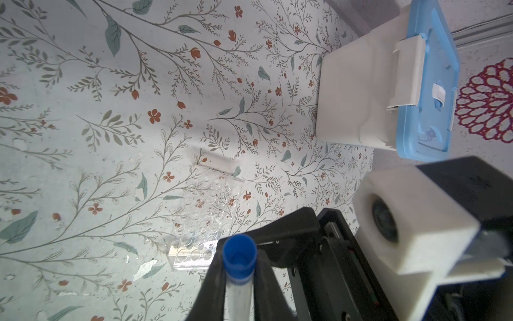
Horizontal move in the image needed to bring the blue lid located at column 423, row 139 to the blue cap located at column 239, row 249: left.
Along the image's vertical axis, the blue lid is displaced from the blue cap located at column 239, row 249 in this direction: up.
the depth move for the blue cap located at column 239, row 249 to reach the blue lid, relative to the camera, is farther
